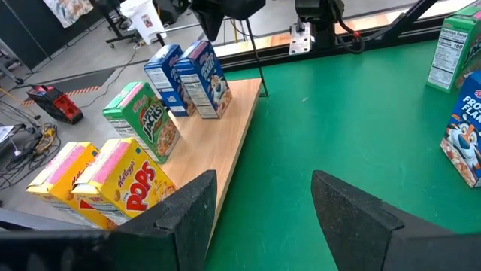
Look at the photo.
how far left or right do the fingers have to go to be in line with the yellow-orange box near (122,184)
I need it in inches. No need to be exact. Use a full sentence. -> The lateral shift required before the jaws line up with the yellow-orange box near (122,184) is 6 inches to the left.
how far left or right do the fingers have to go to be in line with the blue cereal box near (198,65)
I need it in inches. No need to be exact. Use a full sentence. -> The lateral shift required before the jaws line up with the blue cereal box near (198,65) is 3 inches to the left.
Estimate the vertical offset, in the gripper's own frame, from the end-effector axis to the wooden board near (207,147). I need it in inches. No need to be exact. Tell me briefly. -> Go 4 inches down.
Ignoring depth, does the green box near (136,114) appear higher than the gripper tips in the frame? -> Yes.
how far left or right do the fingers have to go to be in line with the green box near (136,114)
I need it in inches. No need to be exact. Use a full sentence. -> The lateral shift required before the jaws line up with the green box near (136,114) is 7 inches to the left.
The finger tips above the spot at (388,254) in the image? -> Yes.
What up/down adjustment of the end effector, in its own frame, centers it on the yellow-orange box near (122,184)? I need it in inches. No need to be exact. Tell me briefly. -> It's 3 inches down in the gripper's frame.
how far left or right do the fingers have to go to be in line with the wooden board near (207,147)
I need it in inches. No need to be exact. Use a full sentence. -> The lateral shift required before the jaws line up with the wooden board near (207,147) is 3 inches to the left.
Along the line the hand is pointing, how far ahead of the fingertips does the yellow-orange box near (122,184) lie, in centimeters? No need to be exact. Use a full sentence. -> Ignoring sideways offset, the yellow-orange box near (122,184) is ahead of the fingertips along the approach axis by 13 centimeters.
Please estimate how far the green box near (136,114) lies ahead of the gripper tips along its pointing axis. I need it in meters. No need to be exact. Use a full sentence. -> In the pointing direction, the distance still to close between the jaws and the green box near (136,114) is 0.26 meters.
